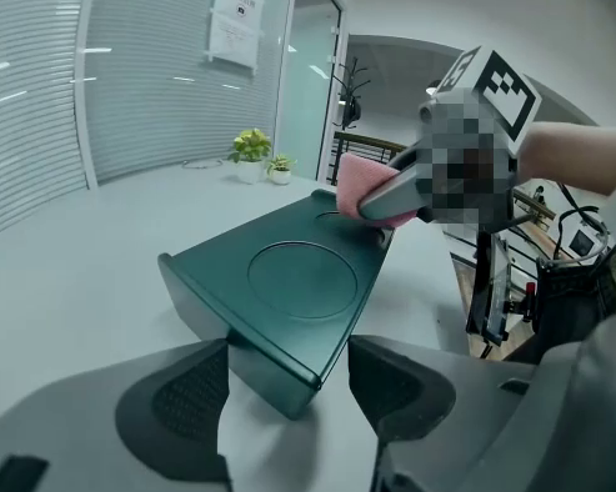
I'm wondering how far pixel [385, 347] is from pixel [226, 135]. (Unit: m)
Answer: ~1.086 m.
What depth would a depth sensor at the camera report for pixel [385, 347]? (Unit: m)
Answer: ~0.070 m.
Please compute the straight-line distance between pixel [229, 95] and pixel [139, 307]. (Unit: m)
Answer: ~1.034 m.
Between pixel [229, 95] and pixel [427, 177], which is at greater depth?
Answer: Pixel [229, 95].
For this image, determine the depth of pixel [259, 157]. (Unit: m)
Answer: ~0.486 m.
